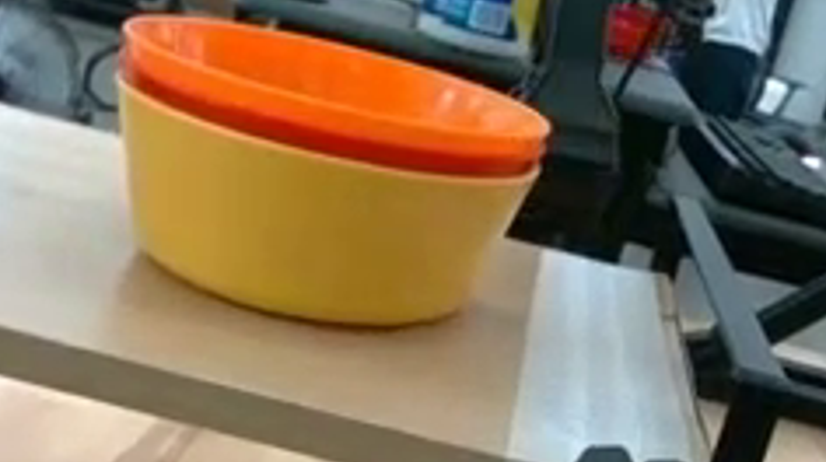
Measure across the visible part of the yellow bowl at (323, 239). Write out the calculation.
Physical span ≈ 9.2 cm
Edge pixels: (131, 184), (484, 260)
Span in the image = √((484 − 131)² + (260 − 184)²) = 361 px
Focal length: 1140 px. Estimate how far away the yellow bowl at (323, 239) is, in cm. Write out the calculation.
Distance = focal length × physical span / span in the image = 1140 × 9.2 / 361 = 29.1 cm
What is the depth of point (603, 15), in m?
0.73
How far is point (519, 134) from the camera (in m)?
0.31
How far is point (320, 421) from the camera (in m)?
0.25
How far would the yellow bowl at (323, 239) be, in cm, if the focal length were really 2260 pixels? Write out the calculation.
Distance = focal length × physical span / span in the image = 2260 × 9.2 / 361 = 57.6 cm
